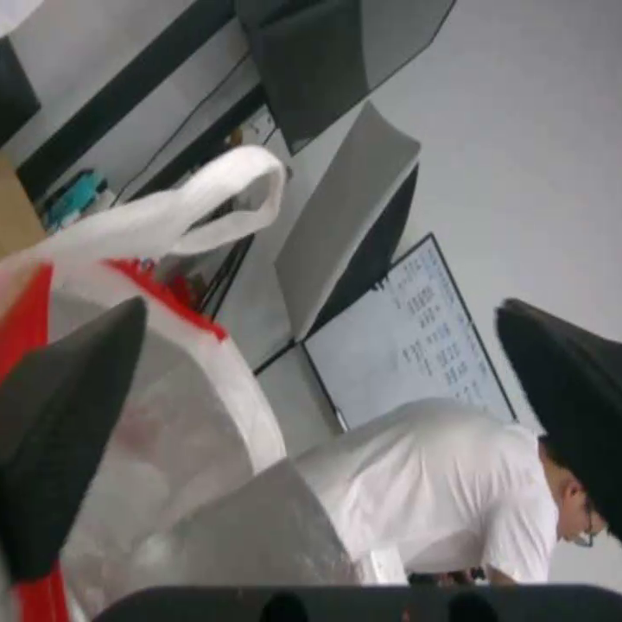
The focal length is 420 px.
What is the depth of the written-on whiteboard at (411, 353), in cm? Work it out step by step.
Physical size ≈ 86.5 cm
Edges: (328, 391), (473, 326)
Size in the image = √((473 − 328)² + (391 − 326)²) = 159 px
Distance = focal length × physical size / size in the image = 420 × 86.5 / 159 = 228.5 cm
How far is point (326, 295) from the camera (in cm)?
158.5
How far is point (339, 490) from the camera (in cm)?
102.9
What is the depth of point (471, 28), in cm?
231.8
